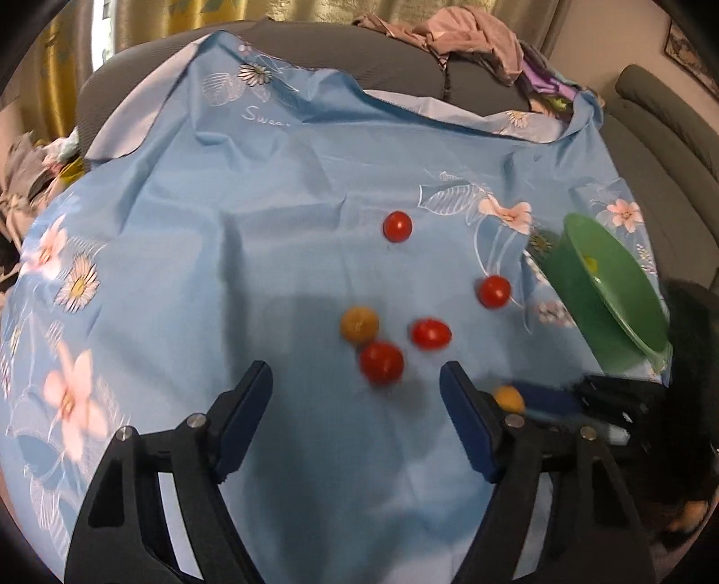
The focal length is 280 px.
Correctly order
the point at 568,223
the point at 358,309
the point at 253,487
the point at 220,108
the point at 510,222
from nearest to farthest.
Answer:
1. the point at 253,487
2. the point at 358,309
3. the point at 568,223
4. the point at 510,222
5. the point at 220,108

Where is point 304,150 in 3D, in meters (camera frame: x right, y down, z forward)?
(-0.069, -0.174, 0.300)

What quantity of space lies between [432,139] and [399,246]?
0.30 metres

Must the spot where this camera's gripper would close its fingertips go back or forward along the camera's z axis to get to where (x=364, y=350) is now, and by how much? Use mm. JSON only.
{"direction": "forward", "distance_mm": 42}

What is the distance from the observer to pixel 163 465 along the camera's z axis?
5.6 centimetres

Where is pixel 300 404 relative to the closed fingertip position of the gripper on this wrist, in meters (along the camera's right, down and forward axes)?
(-0.037, 0.034, 0.029)

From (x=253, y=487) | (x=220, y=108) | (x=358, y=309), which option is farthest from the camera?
(x=220, y=108)

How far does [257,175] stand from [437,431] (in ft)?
0.89

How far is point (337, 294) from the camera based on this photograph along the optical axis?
0.21 meters

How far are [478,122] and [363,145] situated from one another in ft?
0.97

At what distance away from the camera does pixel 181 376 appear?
145 mm

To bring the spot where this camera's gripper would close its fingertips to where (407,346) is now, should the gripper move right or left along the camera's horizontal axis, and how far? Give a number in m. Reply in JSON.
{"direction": "right", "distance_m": 0.035}

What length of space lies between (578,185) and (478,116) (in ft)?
1.13

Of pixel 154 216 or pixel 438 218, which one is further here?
pixel 438 218

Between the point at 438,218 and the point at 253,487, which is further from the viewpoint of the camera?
the point at 438,218

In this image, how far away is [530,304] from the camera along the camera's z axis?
0.746 feet

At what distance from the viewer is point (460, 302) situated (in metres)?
0.23

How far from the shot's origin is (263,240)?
0.734ft

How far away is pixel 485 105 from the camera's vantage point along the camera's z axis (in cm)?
47.3

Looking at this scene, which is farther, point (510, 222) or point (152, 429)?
point (510, 222)

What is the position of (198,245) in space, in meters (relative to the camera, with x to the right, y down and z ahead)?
(-0.123, -0.037, 0.182)

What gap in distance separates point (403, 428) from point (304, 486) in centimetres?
7.3

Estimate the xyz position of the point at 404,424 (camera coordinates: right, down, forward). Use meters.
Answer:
(0.029, 0.085, 0.164)

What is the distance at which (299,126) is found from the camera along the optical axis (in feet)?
1.28

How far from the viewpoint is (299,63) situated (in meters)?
0.33

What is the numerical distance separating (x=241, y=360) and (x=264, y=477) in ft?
0.24

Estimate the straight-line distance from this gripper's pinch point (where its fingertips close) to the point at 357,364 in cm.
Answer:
5.5
